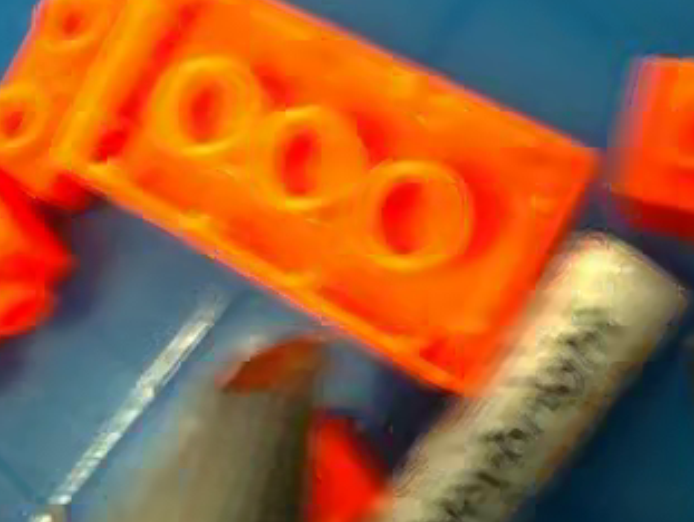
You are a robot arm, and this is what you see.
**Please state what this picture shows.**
The picture shows a blurry close-up of an orange toy brick with its hollow underside visible, next to a pale cylindrical object with dark markings and parts of other orange-red pieces.

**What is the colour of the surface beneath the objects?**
The surface beneath the objects is blue.

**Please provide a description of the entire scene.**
A large orange toy brick lies with its underside exposed on a blue surface, showing three round tubes, and other orange-red pieces are partly visible around it. A cream-coloured cylinder with dark markings lies at the lower right, and a thin, pale, shiny strip is at the lower left. A blurred grey-brown object with a reddish-brown top rises from the bottom edge.

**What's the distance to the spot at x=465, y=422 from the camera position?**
About 10.5 centimeters.

